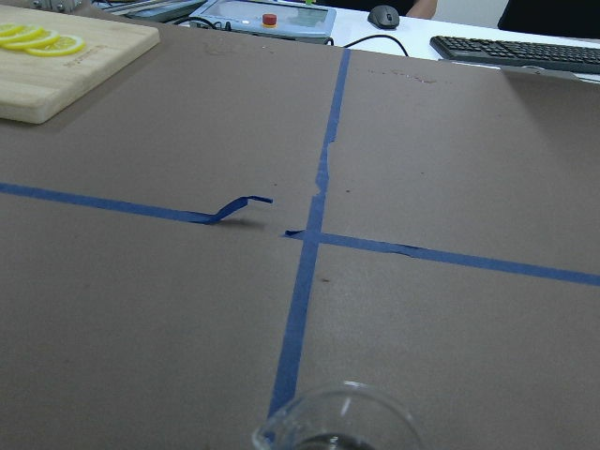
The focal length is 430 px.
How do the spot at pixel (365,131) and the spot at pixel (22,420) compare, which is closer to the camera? The spot at pixel (22,420).
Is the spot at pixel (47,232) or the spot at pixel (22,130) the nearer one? The spot at pixel (47,232).
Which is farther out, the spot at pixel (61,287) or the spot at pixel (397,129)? The spot at pixel (397,129).
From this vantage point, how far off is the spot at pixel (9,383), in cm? 18.7 cm.
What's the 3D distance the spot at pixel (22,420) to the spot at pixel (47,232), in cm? 12.1 cm.
